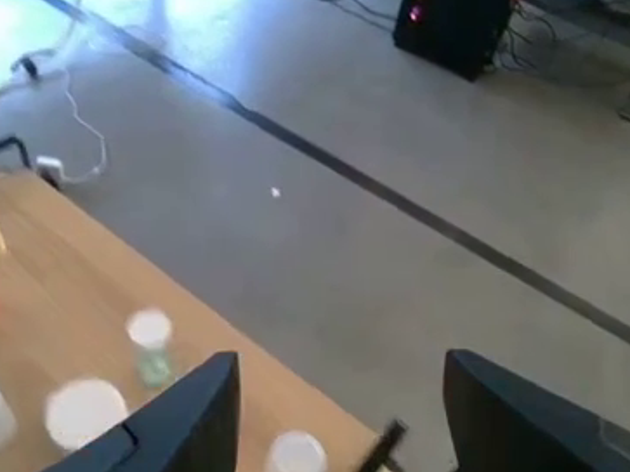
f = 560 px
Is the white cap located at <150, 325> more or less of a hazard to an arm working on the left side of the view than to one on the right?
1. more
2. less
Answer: 1.
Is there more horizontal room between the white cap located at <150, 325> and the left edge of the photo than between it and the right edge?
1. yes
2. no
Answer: 2.
